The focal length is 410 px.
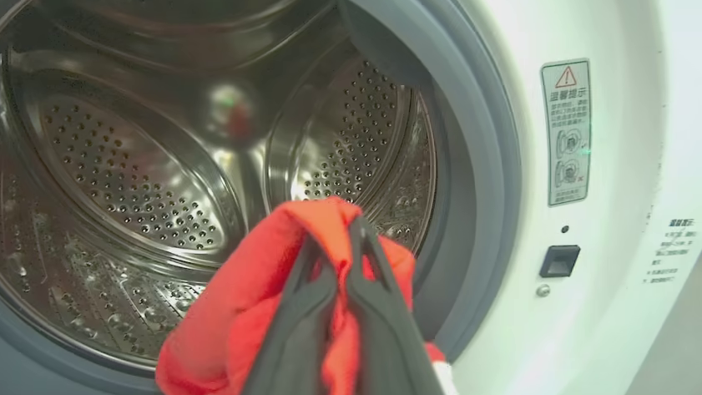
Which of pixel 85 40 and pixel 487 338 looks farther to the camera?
pixel 85 40

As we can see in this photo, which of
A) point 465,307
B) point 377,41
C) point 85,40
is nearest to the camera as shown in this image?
point 377,41

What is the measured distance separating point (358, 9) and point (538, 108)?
4.18 inches

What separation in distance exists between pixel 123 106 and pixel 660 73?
1.684ft

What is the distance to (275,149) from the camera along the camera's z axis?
533 millimetres

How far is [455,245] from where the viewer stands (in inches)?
10.06

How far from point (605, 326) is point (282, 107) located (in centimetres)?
40.0

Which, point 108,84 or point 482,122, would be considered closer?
point 482,122

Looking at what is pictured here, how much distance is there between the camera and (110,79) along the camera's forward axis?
455 millimetres

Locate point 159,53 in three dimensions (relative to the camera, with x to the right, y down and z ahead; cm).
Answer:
(-22.4, -16.8, 45.4)

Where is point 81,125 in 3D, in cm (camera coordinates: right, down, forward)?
(-32.4, -8.6, 47.1)

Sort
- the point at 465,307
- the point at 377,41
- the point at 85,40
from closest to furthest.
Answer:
the point at 377,41, the point at 465,307, the point at 85,40

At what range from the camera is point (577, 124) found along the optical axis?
0.719 feet

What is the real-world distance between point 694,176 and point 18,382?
1.381 ft

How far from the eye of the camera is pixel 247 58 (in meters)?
0.480

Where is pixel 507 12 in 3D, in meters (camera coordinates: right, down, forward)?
(0.072, -0.084, 0.179)

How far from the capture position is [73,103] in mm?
454

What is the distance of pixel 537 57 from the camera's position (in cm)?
19.5

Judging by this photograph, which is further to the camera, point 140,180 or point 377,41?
point 140,180

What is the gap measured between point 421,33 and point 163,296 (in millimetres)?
483

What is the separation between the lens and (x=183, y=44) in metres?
0.456

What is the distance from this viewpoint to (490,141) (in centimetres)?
20.9

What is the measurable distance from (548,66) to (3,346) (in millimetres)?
355
